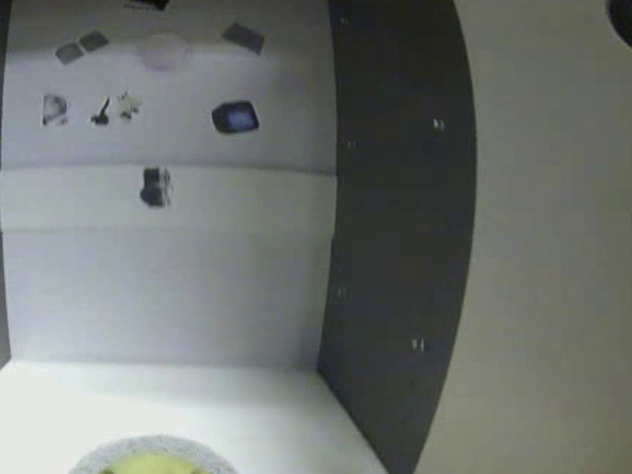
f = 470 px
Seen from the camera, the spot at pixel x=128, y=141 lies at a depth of 453 mm.
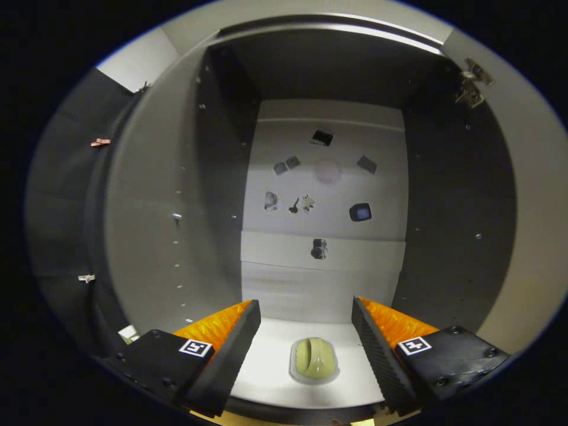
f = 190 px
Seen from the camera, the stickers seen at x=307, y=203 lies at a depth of 385 mm.
